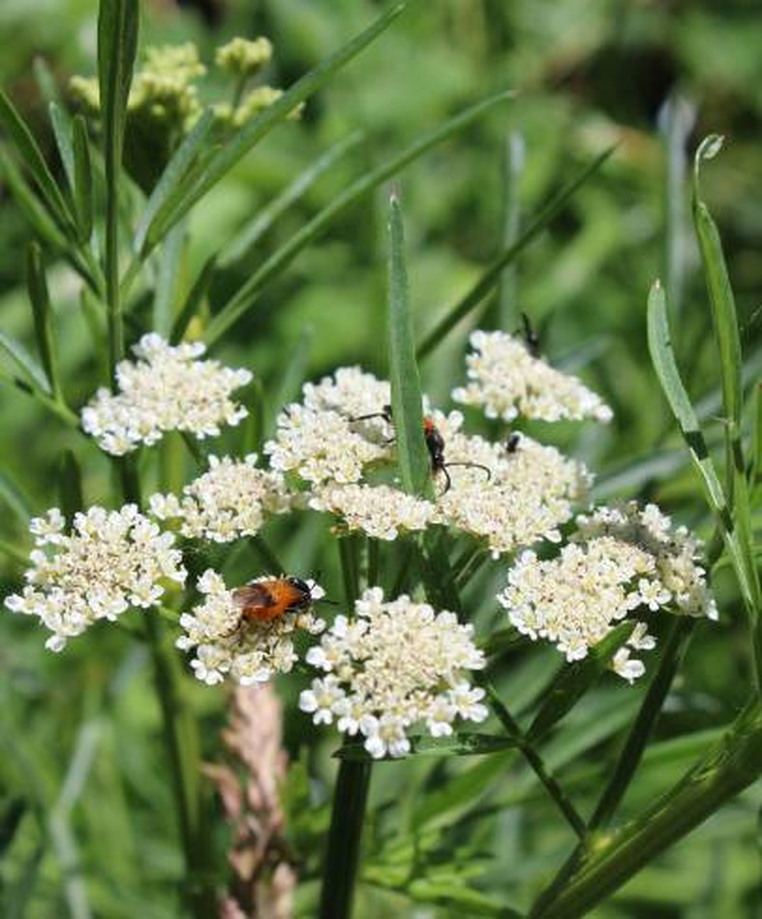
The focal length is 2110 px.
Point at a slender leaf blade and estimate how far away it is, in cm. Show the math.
Pixel: (404, 364)
Edge pixels: (393, 195), (415, 492)
Apparent size = √((415 − 393)² + (492 − 195)²) = 298 px
Real size ≈ 2.4 cm
Depth = focal length × real size ÷ apparent size = 2110 × 2.4 ÷ 298 = 17.0 cm
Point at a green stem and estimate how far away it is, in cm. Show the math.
Pixel: (642, 724)
Edge pixels: (597, 828), (687, 619)
Apparent size = √((687 − 597)² + (828 − 619)²) = 228 px
Real size ≈ 1.9 cm
Depth = focal length × real size ÷ apparent size = 2110 × 1.9 ÷ 228 = 17.6 cm
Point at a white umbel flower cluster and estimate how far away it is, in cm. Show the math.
Pixel: (609, 584)
Edge pixels: (509, 614), (695, 556)
Apparent size = √((695 − 509)² + (614 − 556)²) = 195 px
Real size ≈ 1.6 cm
Depth = focal length × real size ÷ apparent size = 2110 × 1.6 ÷ 195 = 17.3 cm
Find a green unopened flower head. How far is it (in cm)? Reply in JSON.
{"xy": [244, 57], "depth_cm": 20.6}
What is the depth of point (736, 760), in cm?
16.7
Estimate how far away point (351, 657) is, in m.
0.172
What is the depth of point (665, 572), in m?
0.178
